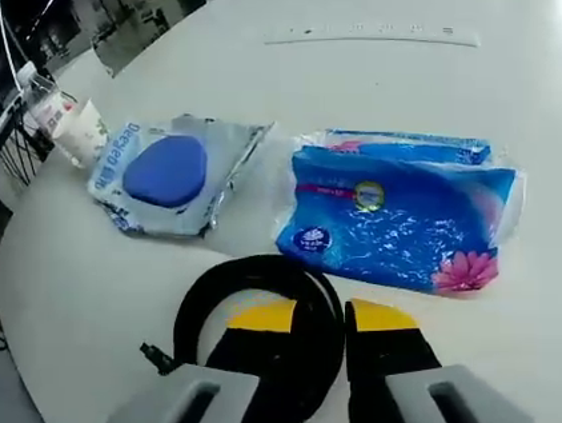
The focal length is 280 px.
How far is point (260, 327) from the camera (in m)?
0.081
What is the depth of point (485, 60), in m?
0.258
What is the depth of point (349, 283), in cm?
15.1
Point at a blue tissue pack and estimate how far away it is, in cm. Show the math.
Location: (384, 220)
Opposite edges: (382, 283), (405, 161)
Span in the image = sqrt((405 - 382)**2 + (283 - 161)**2) = 124 px
Real span ~ 6.9 cm
Depth = focal length * real span / span in the image = 280 * 6.9 / 124 = 15.6 cm
